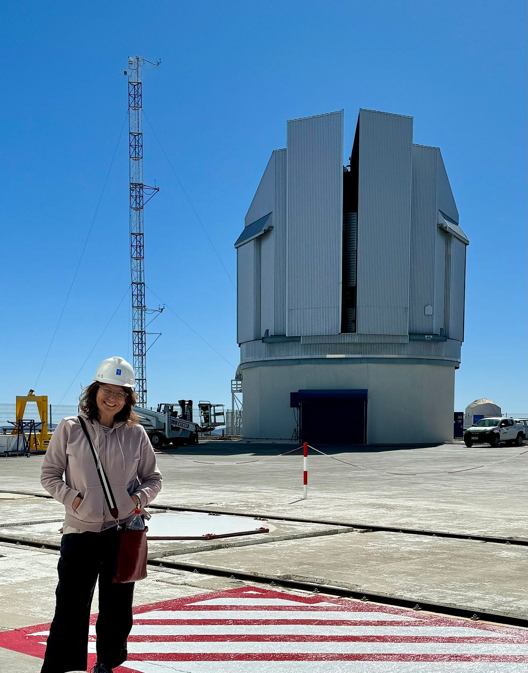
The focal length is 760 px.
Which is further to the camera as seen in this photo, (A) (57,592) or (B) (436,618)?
(B) (436,618)

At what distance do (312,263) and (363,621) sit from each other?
1723 inches

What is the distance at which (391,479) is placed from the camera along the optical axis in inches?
838

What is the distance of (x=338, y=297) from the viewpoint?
4859 centimetres

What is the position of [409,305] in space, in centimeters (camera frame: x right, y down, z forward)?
(939, -202, 4934)

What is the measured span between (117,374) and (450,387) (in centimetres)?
4929

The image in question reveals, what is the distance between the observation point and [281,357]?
50938 mm

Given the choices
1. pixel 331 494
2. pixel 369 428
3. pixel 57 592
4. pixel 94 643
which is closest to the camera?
pixel 57 592

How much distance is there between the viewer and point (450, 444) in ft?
157

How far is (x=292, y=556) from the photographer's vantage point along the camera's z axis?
904 centimetres

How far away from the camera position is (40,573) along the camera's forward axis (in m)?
7.98

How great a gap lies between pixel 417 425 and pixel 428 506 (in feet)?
116

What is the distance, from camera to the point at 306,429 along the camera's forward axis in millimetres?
48094

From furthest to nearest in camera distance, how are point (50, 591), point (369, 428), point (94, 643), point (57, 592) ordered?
1. point (369, 428)
2. point (50, 591)
3. point (94, 643)
4. point (57, 592)

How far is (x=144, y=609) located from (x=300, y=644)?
1.61 m

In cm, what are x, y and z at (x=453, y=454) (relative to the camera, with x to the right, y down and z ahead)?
(885, 553, 3581)

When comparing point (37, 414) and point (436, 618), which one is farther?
point (37, 414)

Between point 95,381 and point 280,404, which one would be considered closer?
point 95,381

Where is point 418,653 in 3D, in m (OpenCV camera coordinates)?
(1.08, 2.22, 5.34)

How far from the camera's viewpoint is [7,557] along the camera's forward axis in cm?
887

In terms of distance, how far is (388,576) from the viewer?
792 centimetres

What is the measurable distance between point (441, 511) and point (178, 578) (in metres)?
7.14

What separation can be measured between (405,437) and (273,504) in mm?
35359
